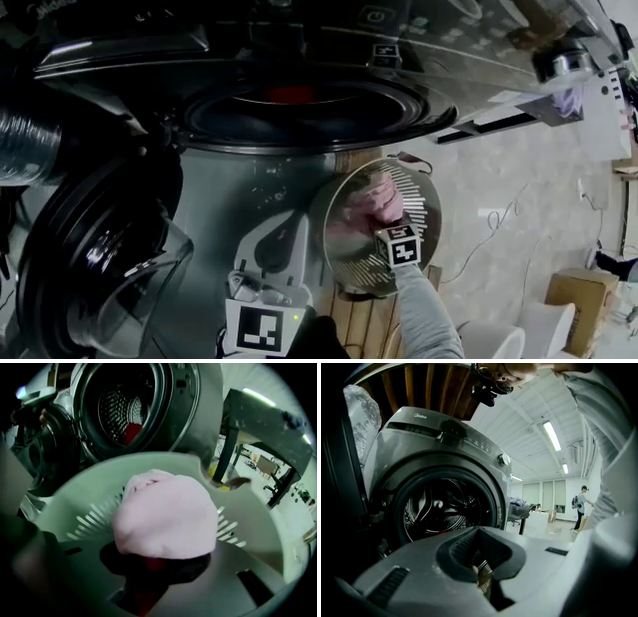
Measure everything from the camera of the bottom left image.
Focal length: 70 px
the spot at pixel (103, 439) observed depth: 10.6 inches
